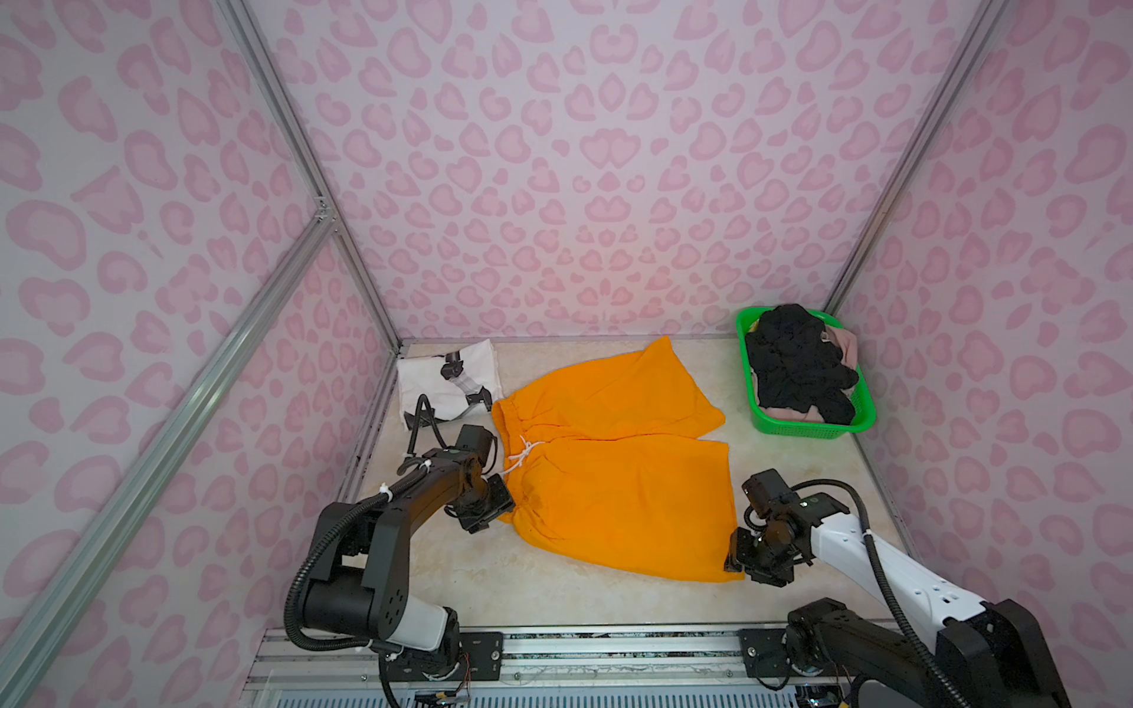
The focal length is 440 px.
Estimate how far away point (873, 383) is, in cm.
103.9
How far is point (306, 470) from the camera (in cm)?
90.1
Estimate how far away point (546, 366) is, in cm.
117.5
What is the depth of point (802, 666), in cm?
68.0
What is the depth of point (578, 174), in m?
0.931
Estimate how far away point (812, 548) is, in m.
0.597
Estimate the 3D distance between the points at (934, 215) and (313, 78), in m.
1.186
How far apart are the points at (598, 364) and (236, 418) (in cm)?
76.9
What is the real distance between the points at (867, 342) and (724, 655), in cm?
77.4
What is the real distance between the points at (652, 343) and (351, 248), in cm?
77.4
